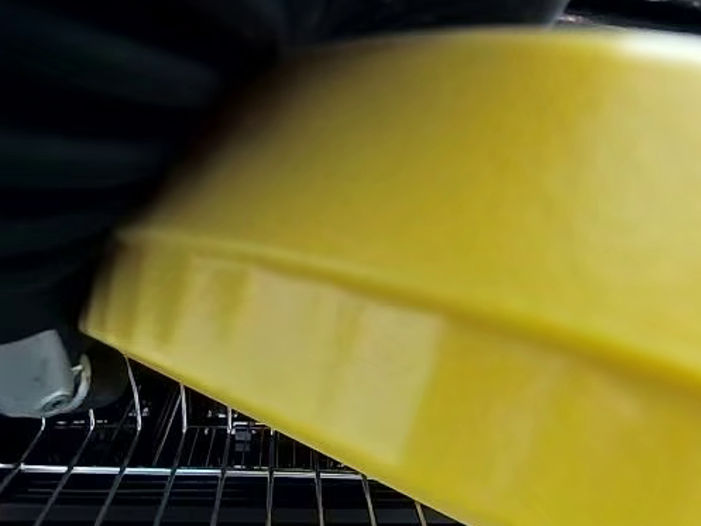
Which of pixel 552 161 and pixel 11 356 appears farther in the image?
pixel 11 356

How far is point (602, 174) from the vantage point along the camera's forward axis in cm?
5.4

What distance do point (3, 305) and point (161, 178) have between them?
37 mm

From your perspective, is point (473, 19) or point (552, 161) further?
point (473, 19)

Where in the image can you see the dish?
[502, 285]

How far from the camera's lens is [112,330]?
0.254ft

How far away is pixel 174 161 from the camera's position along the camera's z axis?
0.072m

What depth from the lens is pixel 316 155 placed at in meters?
0.070

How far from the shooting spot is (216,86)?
69mm

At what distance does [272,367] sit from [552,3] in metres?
0.072

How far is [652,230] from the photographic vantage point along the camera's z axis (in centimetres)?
5.1

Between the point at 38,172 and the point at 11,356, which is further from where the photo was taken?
the point at 11,356

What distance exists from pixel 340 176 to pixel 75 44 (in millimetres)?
40

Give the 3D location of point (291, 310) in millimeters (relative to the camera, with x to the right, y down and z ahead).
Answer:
(-9, 7, 63)

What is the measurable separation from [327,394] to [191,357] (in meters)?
0.026

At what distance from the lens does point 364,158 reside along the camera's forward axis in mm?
67

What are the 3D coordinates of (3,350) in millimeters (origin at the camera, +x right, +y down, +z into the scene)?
(-69, 17, 81)

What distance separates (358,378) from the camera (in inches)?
2.37
